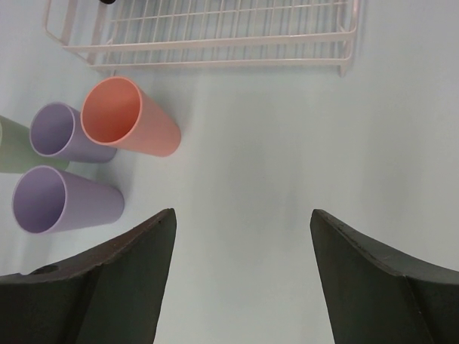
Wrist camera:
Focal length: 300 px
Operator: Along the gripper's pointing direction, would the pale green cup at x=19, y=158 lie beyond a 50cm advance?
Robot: No
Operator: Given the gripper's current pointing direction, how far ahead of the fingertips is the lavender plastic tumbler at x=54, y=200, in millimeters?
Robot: 159mm
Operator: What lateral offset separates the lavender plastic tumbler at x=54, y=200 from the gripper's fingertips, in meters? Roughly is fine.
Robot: 0.27m to the left
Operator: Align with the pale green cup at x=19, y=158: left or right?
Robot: Left
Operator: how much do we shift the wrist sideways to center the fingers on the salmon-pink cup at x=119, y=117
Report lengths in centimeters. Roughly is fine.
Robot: 17cm to the left
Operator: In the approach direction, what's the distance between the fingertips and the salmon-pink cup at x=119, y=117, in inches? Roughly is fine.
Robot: 10in
